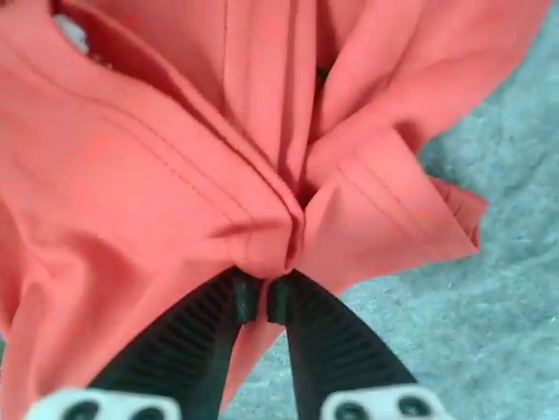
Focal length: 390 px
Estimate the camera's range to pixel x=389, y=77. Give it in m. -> From where the picture was taken, pixel x=389, y=77 is about 0.129 m away.
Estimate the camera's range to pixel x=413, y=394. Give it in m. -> From where the picture was taken, pixel x=413, y=394 is about 0.074 m away.
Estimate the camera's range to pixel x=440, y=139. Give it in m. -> From where the picture was taken, pixel x=440, y=139 is about 0.140 m away.
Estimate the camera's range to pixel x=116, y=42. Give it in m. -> From where the picture was taken, pixel x=116, y=42 is about 0.123 m away.
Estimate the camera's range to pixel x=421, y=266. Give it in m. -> From where the picture was taken, pixel x=421, y=266 is about 0.167 m away.
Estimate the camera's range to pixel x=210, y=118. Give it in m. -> From where the picture was taken, pixel x=210, y=118 is about 0.129 m away.
